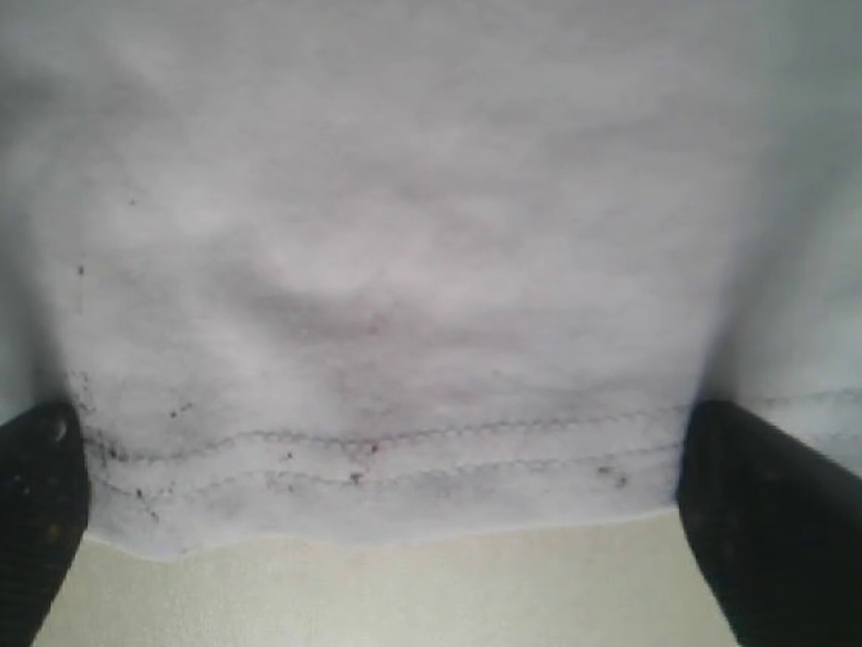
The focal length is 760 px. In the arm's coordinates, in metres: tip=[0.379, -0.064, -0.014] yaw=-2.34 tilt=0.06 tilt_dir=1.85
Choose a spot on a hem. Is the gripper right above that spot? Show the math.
Hem: pixel (384, 463)
Going straight down, the gripper lands at: (391, 452)
Error right in the picture ~ -0.001 m
Error up in the picture ~ -0.002 m
Picture right, in the arm's axes = (cos(yaw), sin(yaw)) = (cos(-2.34), sin(-2.34)) = (-0.696, -0.718)
Picture up, in the arm's axes = (-sin(yaw), cos(yaw)) = (0.718, -0.696)
Move = error right * picture right + error up * picture up = -0.001 * (-0.696, -0.718) + (-0.002) * (0.718, -0.696) = (-0.001, 0.002) m
Target = tip + move = (0.379, -0.064) + (-0.001, 0.002) = (0.378, -0.062) m
Distance to move = sqrt((-0.001)**2 + 0.002**2) = 0.002 m
Lined up (within 0.02 m)? 0.002 < 0.02, so yes
